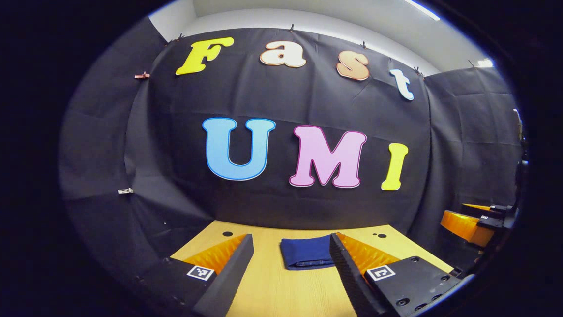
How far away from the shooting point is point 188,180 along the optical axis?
0.704m

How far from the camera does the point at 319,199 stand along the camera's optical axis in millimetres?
710

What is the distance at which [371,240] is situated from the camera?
23.57 inches

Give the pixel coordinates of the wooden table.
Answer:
(293, 299)

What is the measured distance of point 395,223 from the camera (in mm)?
724

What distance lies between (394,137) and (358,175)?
1.056 feet

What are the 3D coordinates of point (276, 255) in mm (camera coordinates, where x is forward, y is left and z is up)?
(535, 28, -450)

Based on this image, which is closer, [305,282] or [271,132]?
[305,282]

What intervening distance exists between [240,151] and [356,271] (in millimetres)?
670

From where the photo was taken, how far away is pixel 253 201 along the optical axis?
0.716m

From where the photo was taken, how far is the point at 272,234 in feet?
2.316

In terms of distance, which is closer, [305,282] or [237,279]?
[237,279]

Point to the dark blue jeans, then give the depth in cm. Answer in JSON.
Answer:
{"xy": [307, 252], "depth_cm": 54.1}

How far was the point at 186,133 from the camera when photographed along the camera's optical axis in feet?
2.211

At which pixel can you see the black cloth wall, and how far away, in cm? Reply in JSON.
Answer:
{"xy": [293, 132], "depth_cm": 68.0}

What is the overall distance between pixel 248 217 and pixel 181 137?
57.5 cm

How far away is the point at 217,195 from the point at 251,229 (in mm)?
265

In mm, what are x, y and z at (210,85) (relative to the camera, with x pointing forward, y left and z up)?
(653, 359, 411)

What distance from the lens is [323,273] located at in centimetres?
41.0

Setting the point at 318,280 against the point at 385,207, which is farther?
the point at 385,207
